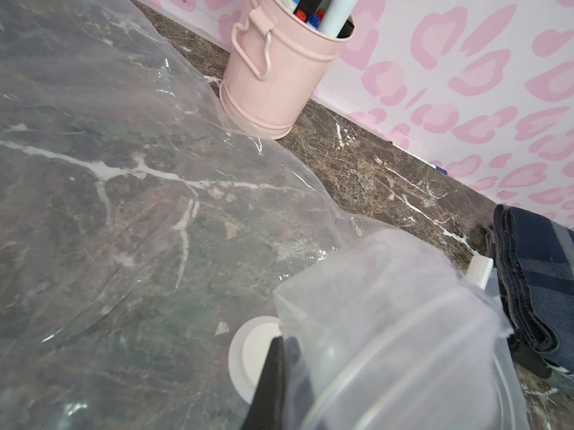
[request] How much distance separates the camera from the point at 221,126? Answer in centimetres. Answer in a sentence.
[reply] Judging by eye, the point at 221,126 is 24.7 cm from the camera.
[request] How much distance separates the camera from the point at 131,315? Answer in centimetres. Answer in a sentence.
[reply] Judging by eye, the point at 131,315 is 15.8 cm from the camera.
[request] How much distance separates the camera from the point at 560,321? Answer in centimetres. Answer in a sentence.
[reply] Judging by eye, the point at 560,321 is 29.6 cm from the camera.
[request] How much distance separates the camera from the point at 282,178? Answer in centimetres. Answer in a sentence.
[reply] Judging by eye, the point at 282,178 is 25.8 cm from the camera.
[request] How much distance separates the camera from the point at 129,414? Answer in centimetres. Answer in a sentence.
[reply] Judging by eye, the point at 129,414 is 14.0 cm from the camera.
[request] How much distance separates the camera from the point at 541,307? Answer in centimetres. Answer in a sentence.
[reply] Judging by eye, the point at 541,307 is 30.5 cm from the camera.
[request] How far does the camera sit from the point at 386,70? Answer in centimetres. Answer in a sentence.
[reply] From the viewpoint of this photo, the point at 386,70 is 33.2 cm away.
